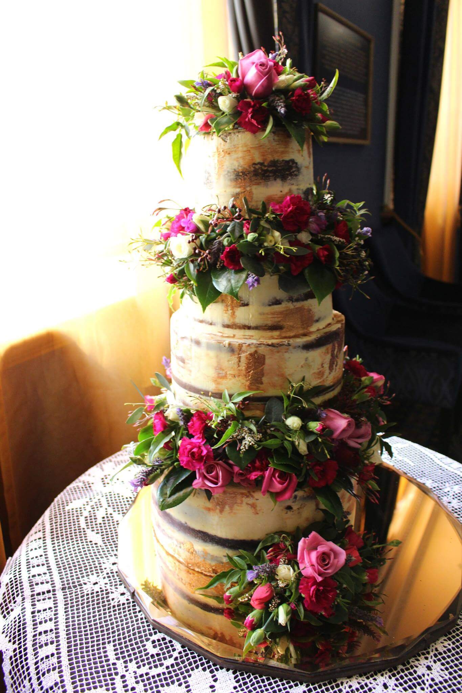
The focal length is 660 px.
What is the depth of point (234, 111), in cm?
71.2
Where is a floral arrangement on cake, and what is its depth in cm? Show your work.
Pixel: (264, 442)
Opposite edges: (129, 452), (387, 429)
Size in the image = √((387 - 129)² + (452 - 429)²) = 259 px
True size ≈ 29.2 cm
Distance = focal length × true size / size in the image = 660 × 29.2 / 259 = 74.4 cm
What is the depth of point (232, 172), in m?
0.734
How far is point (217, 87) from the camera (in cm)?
73.0
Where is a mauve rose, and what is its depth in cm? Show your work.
Pixel: (319, 556)
Opposite edges: (299, 546), (341, 567)
Size in the image = √((341 - 299)² + (567 - 546)²) = 47 px
True size ≈ 5.1 cm
Distance = focal length × true size / size in the image = 660 × 5.1 / 47 = 71.6 cm
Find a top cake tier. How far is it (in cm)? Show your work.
Pixel: (247, 168)
Opposite edges: (185, 172), (312, 163)
Size in the image = √((312 - 185)² + (172 - 163)²) = 127 px
True size ≈ 14.2 cm
Distance = focal length × true size / size in the image = 660 × 14.2 / 127 = 73.8 cm
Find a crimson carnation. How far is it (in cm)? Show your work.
Pixel: (319, 595)
Opposite edges: (306, 577), (332, 615)
Size in the image = √((332 - 306)² + (615 - 577)²) = 46 px
True size ≈ 4.8 cm
Distance = focal length × true size / size in the image = 660 × 4.8 / 46 = 68.9 cm
